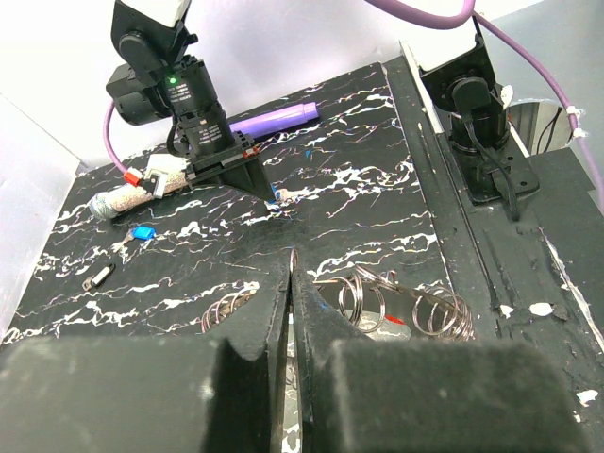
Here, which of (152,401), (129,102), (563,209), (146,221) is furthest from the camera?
(146,221)

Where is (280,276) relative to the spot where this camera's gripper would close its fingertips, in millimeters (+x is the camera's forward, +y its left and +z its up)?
(-21, 3, 2)

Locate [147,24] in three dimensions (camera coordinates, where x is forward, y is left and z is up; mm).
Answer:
(348, 140, 196)

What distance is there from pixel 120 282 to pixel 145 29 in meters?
0.380

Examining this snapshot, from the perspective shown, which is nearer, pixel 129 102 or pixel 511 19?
pixel 129 102

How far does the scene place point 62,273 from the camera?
653 millimetres

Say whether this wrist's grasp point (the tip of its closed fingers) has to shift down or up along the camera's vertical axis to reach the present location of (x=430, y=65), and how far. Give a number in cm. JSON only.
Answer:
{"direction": "up", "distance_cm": 18.0}

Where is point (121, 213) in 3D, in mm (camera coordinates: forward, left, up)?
(677, 320, 29)

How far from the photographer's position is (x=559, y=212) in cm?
37.9

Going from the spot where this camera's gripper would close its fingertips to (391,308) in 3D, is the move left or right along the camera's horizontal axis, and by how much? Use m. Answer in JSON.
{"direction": "right", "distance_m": 0.103}

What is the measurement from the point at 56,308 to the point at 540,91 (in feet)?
2.593

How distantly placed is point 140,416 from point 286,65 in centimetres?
70.6

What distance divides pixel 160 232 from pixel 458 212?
450 mm

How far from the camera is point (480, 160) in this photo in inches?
17.43

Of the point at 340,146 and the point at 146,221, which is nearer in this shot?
the point at 340,146

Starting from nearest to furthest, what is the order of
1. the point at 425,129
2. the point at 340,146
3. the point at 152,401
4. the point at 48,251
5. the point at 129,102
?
the point at 152,401, the point at 129,102, the point at 425,129, the point at 340,146, the point at 48,251

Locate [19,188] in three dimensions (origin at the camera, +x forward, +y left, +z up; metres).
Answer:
(0.712, 0.538, 0.080)

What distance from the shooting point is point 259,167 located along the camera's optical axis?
0.497 meters

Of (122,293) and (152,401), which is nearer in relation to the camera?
(152,401)

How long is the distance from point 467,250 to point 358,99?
1.066ft

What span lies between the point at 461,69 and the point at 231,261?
0.357 metres

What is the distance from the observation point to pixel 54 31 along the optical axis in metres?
0.612

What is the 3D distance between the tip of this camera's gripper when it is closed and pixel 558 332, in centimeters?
30.2

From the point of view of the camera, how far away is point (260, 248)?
0.506 metres

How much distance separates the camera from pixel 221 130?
0.450m

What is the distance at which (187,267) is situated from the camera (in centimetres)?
54.0

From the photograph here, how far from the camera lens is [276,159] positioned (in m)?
0.599
